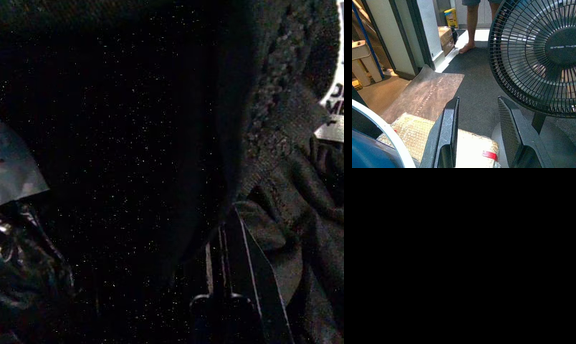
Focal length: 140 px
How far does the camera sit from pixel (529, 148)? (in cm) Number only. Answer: 6.5
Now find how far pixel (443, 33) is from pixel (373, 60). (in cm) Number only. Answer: 61.2
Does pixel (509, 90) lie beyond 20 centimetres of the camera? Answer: Yes.
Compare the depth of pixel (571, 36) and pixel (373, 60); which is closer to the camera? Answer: pixel (571, 36)
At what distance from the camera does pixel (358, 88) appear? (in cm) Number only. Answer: 110.0
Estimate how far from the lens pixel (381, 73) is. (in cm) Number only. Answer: 118.0
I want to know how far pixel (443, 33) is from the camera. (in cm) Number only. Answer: 127.9
